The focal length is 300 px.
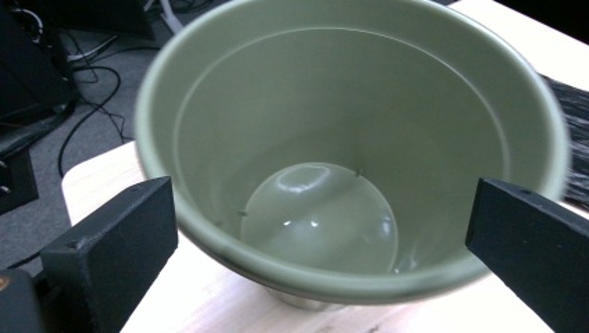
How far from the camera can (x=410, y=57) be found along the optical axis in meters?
0.216

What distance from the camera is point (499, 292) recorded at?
11.33 inches

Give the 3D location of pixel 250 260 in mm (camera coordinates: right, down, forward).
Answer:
(-17, 36, 115)

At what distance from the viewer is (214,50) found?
7.97 inches

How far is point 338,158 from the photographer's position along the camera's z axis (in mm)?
268

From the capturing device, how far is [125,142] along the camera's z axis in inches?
52.04

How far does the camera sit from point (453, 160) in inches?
8.10

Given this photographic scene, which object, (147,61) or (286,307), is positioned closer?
(286,307)

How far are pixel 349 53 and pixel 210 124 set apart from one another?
11.6 cm

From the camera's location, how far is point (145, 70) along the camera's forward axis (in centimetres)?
159.4

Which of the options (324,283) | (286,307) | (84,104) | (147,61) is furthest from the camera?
(147,61)

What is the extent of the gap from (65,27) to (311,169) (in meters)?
1.999

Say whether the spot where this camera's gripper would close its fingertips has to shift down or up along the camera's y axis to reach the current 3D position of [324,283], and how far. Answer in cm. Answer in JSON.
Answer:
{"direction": "down", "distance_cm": 3.5}

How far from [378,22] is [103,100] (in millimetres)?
1618

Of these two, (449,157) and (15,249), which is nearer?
(449,157)

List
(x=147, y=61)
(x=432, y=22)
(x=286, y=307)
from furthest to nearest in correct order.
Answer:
(x=147, y=61) → (x=286, y=307) → (x=432, y=22)

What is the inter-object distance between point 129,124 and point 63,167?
317 millimetres

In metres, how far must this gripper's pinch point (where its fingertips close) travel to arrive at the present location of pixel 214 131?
0.125

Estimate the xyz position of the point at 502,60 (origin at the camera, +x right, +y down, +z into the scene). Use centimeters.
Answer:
(12.5, -6.4, 18.0)

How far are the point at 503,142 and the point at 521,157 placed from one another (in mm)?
16

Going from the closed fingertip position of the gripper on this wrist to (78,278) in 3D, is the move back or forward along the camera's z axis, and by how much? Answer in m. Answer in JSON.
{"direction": "back", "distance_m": 0.061}

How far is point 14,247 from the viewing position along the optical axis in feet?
3.520

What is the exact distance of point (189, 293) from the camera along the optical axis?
288 mm

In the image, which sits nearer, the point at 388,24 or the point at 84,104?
the point at 388,24

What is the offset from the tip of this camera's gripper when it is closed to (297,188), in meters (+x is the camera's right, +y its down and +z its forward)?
(-0.007, 0.011, 0.149)

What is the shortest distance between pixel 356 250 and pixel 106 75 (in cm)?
177.6

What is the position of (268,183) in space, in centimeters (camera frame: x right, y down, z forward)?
(-2.2, 1.5, 26.2)
